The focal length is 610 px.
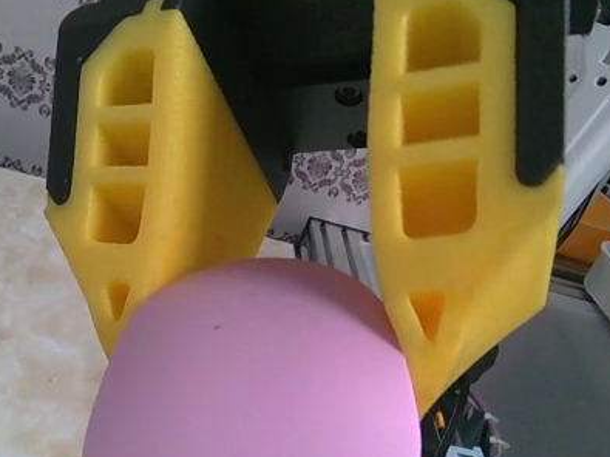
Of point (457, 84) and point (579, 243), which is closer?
point (457, 84)

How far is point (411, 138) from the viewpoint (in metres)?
0.095

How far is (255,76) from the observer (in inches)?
5.58

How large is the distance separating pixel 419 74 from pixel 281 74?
5.9cm

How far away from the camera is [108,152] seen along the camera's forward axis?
0.357ft

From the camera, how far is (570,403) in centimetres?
64.6

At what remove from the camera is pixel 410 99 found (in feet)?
0.297

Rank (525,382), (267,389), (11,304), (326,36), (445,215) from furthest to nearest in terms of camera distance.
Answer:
(525,382) → (11,304) → (326,36) → (445,215) → (267,389)

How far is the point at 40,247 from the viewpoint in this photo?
0.551 meters

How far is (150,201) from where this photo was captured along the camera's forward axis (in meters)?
0.100

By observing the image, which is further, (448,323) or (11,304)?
(11,304)

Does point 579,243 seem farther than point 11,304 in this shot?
Yes

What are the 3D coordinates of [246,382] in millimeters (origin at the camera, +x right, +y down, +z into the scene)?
(-7, 19, 72)

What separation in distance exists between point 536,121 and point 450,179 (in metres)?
0.013

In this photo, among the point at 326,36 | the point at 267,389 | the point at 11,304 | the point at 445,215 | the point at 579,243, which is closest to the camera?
the point at 267,389

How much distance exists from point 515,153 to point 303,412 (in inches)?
1.75

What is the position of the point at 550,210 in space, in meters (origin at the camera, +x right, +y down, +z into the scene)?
(0.031, -0.002, 0.082)

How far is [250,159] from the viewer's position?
138mm

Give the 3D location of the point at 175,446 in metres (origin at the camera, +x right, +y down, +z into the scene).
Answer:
(-0.014, 0.024, 0.064)

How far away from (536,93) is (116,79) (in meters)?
0.070

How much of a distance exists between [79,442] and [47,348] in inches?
3.65

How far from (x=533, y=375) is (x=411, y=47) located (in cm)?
64.5

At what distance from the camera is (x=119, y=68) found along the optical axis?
11.0 cm
